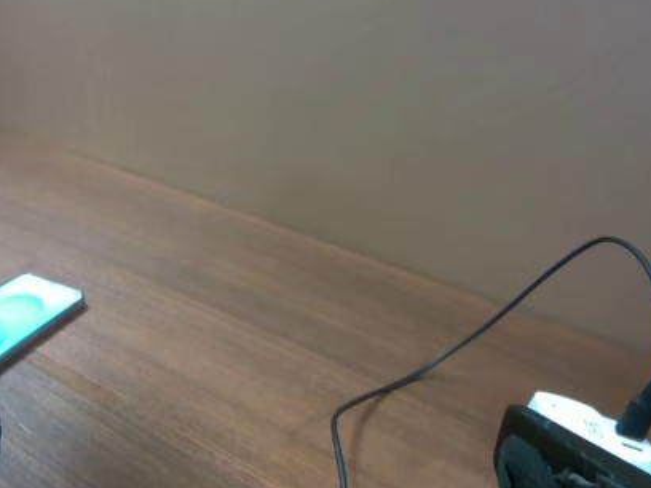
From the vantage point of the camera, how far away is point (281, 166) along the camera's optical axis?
2.157 ft

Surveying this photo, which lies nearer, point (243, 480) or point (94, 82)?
point (243, 480)

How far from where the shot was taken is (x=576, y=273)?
588mm

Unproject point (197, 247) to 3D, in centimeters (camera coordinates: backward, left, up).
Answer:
(-56.8, 14.5, -0.4)

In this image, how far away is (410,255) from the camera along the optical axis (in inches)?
25.18

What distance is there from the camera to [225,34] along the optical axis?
0.624 metres

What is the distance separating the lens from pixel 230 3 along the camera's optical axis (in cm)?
61.0

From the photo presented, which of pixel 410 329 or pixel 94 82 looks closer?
pixel 410 329

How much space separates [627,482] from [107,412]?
1.056 feet

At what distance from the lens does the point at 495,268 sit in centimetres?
61.2

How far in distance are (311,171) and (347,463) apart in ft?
1.257

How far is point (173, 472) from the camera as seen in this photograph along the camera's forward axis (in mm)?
299

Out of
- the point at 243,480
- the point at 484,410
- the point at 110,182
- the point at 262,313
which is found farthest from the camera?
the point at 110,182

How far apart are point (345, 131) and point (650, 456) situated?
1.366 ft

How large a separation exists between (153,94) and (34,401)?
0.484 m

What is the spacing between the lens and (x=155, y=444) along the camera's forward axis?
31.4cm

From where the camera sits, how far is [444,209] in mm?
610

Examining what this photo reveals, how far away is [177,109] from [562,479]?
67.8 centimetres

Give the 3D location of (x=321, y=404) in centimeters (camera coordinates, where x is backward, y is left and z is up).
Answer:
(-38.7, 0.4, -11.9)

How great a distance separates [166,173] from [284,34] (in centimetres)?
25.8

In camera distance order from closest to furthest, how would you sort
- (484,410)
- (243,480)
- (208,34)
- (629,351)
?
(243,480), (484,410), (629,351), (208,34)

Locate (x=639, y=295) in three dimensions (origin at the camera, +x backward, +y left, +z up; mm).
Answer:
(-576, -314, -52)

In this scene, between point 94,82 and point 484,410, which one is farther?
point 94,82
